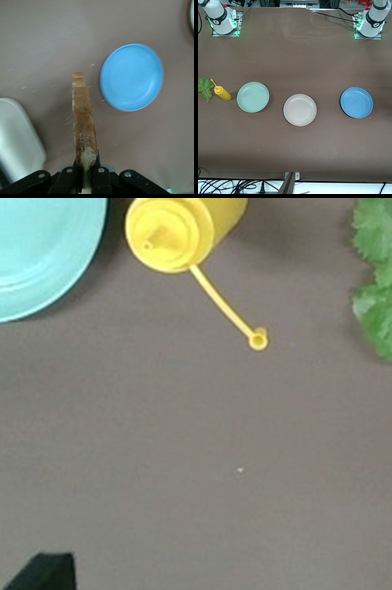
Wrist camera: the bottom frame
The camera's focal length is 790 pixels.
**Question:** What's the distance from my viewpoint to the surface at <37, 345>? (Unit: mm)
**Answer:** Roughly 624 mm.

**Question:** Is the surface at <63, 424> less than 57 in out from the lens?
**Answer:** Yep.

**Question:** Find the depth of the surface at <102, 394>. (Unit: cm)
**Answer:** The camera is 63.0 cm from the surface at <102, 394>.

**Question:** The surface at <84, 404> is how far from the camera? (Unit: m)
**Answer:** Around 0.636 m.

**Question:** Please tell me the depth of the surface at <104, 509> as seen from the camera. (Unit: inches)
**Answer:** Somewhere near 26.4 in.

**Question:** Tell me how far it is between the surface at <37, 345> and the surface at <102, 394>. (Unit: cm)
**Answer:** Looks like 6.0 cm.

